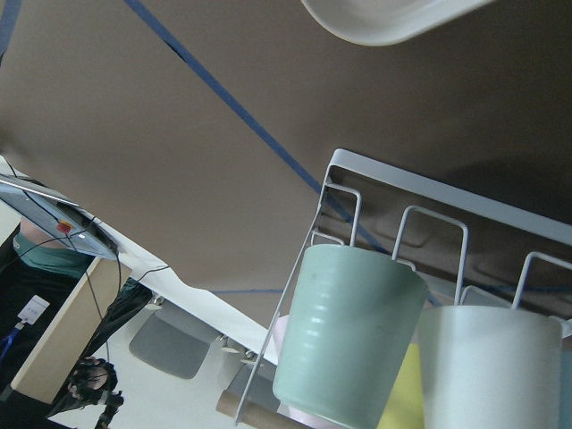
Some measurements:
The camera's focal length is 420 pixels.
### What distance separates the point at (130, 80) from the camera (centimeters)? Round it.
The camera is 31 cm from the point at (130, 80).

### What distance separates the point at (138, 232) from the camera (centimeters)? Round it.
The camera is 59 cm from the point at (138, 232).

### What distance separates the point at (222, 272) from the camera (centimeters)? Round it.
The camera is 58 cm from the point at (222, 272).

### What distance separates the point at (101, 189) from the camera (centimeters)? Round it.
The camera is 51 cm from the point at (101, 189).

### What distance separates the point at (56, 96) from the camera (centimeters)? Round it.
The camera is 37 cm from the point at (56, 96).

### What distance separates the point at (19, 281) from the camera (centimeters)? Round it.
The camera is 136 cm from the point at (19, 281).

